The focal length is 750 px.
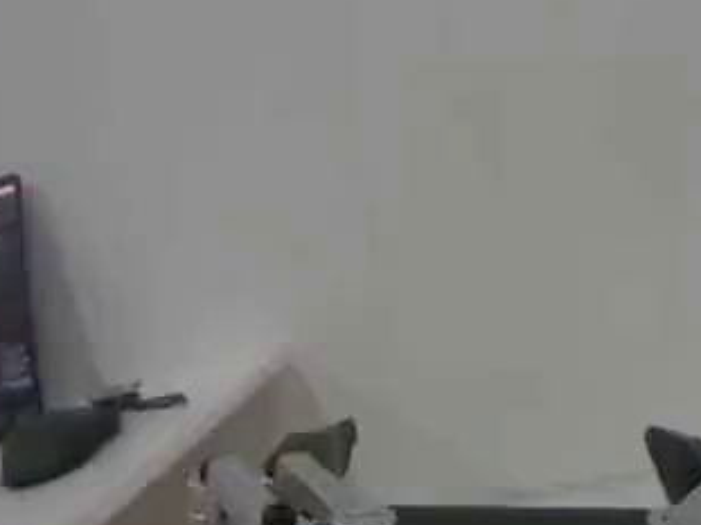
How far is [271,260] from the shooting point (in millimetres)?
800

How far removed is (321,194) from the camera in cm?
77.1

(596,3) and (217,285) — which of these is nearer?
(596,3)

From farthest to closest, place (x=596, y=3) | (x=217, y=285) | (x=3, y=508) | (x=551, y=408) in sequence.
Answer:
(x=217, y=285)
(x=551, y=408)
(x=596, y=3)
(x=3, y=508)

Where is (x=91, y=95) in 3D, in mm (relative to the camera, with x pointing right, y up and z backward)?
(-271, 178, -840)

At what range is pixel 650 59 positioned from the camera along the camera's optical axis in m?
0.64

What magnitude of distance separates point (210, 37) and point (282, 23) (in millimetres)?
80

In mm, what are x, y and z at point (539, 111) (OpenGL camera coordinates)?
(180, 143, -682)

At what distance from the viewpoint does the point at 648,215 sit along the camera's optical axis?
66.4 centimetres

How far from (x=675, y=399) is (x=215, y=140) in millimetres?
534

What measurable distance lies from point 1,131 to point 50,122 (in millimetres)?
64

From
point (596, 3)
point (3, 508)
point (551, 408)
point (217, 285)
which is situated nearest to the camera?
point (3, 508)

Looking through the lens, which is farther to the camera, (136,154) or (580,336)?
(136,154)

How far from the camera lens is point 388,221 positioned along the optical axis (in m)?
0.75

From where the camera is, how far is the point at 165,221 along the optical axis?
0.83 metres

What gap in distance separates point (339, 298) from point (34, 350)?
32.9cm

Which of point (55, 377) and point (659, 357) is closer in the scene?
point (659, 357)

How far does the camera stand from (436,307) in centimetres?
75.0

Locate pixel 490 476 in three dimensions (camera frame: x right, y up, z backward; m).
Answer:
(0.147, -0.222, -0.762)

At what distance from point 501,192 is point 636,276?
0.500ft

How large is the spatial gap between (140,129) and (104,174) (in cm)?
6.6

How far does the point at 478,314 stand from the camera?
0.74 m

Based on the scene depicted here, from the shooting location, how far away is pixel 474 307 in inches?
28.99
